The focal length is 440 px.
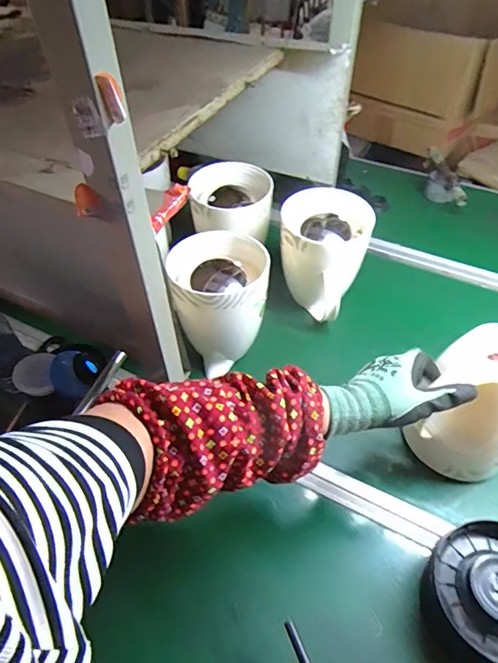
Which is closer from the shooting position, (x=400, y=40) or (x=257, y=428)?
(x=257, y=428)

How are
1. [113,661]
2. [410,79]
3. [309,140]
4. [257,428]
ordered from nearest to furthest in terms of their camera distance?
1. [257,428]
2. [113,661]
3. [309,140]
4. [410,79]

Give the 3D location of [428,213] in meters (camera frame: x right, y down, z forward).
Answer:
(0.402, -0.264, 0.987)

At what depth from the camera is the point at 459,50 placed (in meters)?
1.08

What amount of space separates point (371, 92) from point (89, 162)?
1.06 meters

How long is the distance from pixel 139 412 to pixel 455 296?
684mm

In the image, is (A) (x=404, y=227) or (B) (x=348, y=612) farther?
(A) (x=404, y=227)

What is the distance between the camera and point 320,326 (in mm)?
753

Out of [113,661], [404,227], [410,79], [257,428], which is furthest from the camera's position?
[410,79]

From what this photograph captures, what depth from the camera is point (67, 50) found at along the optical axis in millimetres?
423

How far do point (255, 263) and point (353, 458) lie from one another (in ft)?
1.05

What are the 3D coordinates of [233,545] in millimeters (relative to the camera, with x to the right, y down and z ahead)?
(-19, 267, 548)

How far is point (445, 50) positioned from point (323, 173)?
1.862 feet

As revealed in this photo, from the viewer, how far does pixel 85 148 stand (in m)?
0.32

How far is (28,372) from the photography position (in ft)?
1.99

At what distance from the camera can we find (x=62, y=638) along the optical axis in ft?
0.80

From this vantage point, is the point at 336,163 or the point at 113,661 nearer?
the point at 113,661

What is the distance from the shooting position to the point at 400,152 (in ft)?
4.33

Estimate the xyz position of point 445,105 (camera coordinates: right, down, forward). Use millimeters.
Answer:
(526, -606, 1178)

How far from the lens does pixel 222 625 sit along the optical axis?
49.8cm

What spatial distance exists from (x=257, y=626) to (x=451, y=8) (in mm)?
1743

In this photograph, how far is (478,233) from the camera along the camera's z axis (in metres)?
0.98

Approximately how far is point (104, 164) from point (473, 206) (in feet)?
2.93
